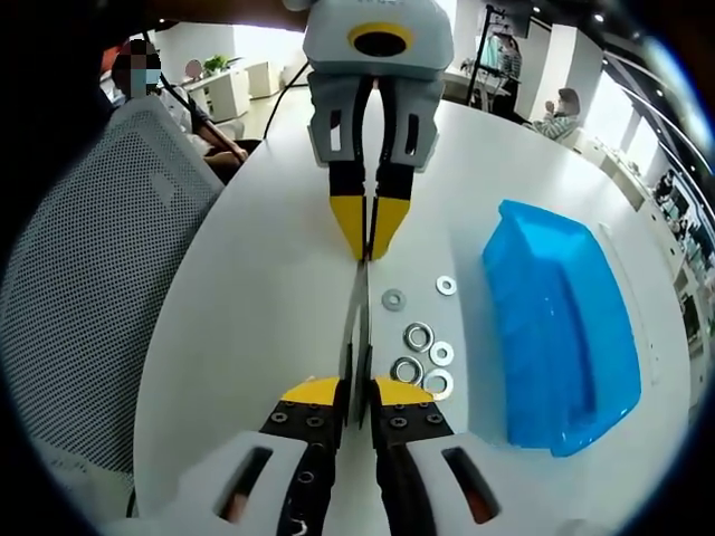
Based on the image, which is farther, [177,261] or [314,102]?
[177,261]

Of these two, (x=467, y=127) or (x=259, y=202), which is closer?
(x=259, y=202)

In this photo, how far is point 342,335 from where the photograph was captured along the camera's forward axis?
0.138 m

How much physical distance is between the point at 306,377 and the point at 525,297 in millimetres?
136

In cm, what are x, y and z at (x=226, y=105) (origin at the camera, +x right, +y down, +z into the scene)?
(-173.2, -218.9, 212.7)

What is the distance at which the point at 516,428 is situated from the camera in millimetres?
92

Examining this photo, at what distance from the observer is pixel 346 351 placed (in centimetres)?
13.3

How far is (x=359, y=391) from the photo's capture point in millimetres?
120

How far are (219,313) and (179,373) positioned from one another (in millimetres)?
53

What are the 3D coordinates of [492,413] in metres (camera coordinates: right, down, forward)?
(0.082, 0.087, 0.110)

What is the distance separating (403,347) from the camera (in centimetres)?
13.5

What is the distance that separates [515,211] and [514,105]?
7.903ft

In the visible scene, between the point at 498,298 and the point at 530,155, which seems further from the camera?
the point at 530,155

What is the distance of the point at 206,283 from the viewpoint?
152mm

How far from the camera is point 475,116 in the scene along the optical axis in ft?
1.433

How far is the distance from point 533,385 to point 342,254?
0.154m

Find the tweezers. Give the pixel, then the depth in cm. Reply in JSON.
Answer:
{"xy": [369, 316], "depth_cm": 14.6}

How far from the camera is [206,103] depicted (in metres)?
2.128
